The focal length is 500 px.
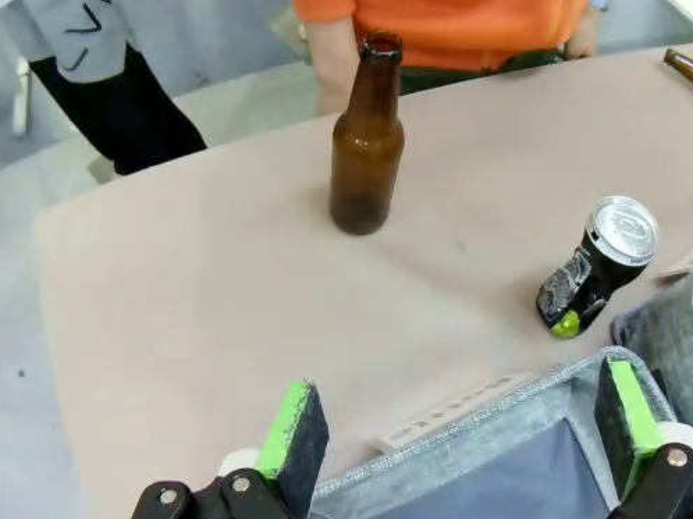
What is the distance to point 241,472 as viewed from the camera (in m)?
0.099

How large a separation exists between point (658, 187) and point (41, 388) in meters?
1.427

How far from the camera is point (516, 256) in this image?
17.51 inches

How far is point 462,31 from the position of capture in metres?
0.521

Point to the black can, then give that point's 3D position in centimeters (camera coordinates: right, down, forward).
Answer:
(597, 265), at (17.3, 0.4, 32.0)

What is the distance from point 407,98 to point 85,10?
29.55 inches

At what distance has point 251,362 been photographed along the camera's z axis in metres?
0.388

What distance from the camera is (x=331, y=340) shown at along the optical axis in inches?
15.73

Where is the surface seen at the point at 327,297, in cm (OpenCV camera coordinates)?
(-1.6, 3.1, 41.7)

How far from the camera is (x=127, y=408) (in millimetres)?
364

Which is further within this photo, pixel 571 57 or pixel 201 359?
pixel 571 57

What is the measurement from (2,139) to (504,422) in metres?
1.924

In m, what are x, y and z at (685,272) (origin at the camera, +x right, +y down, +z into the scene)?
(0.336, 0.014, 0.423)

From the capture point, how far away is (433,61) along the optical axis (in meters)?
0.588

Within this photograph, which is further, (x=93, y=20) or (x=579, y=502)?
(x=93, y=20)

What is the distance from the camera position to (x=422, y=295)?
0.423 metres

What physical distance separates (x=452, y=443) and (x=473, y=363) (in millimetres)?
74

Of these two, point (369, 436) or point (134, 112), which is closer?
point (369, 436)
